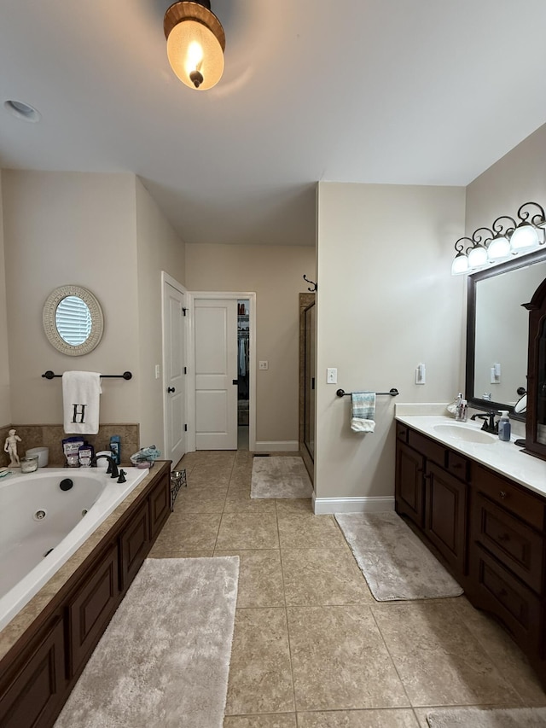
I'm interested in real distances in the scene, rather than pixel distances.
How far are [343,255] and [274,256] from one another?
63.8 inches

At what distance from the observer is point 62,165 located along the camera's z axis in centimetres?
213

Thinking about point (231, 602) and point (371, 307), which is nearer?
point (231, 602)

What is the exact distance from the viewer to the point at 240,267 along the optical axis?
378cm

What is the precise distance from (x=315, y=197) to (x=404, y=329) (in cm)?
139

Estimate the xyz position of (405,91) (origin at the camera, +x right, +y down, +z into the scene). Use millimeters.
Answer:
(682, -1400, 1498)

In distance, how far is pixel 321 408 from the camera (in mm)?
2418

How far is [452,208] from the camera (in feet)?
7.85

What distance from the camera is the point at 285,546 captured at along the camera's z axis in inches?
80.1

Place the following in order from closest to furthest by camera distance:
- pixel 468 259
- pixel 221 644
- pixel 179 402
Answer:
1. pixel 221 644
2. pixel 468 259
3. pixel 179 402

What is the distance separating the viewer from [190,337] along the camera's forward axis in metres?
3.77

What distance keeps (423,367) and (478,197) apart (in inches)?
54.0

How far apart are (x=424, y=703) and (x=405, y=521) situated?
128 centimetres

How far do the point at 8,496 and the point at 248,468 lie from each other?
2082 mm

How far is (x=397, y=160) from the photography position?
6.79ft

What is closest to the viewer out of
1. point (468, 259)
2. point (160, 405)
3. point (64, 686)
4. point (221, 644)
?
point (64, 686)

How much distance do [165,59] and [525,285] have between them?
236cm

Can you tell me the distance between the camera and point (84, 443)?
226 centimetres

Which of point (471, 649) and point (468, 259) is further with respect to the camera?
point (468, 259)

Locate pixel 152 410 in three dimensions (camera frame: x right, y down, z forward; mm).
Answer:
(-1065, 414, 2570)

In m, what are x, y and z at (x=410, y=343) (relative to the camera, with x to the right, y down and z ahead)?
(1.15, -0.17, 2.43)

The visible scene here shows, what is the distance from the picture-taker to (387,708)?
112 cm

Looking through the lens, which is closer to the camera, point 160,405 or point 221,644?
point 221,644
